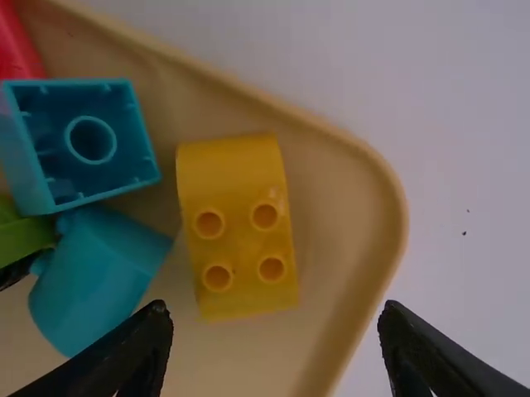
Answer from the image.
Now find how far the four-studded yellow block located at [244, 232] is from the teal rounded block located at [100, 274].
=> 4.2 centimetres.
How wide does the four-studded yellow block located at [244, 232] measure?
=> 3.1 centimetres.
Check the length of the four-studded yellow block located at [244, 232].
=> 5.6 centimetres.
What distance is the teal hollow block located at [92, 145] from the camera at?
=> 9.4 centimetres.
